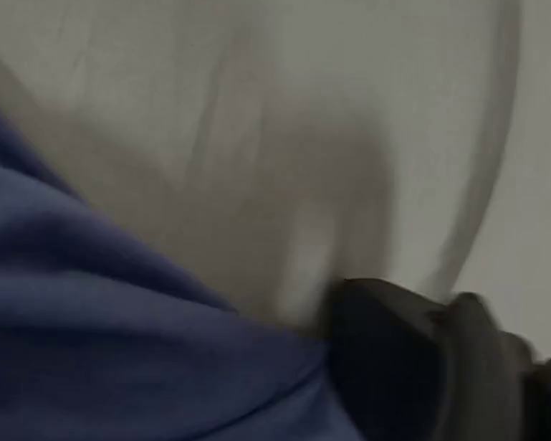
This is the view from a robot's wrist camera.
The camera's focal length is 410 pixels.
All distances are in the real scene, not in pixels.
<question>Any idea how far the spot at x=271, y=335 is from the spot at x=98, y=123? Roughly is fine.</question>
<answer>2 inches.</answer>
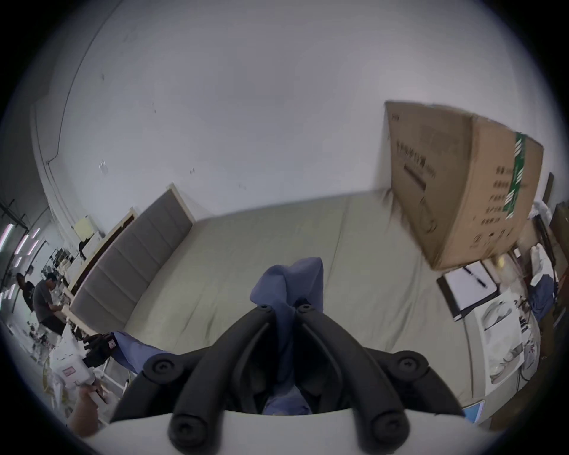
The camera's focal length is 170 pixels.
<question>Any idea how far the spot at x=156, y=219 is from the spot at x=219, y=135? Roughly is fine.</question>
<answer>28 inches.</answer>
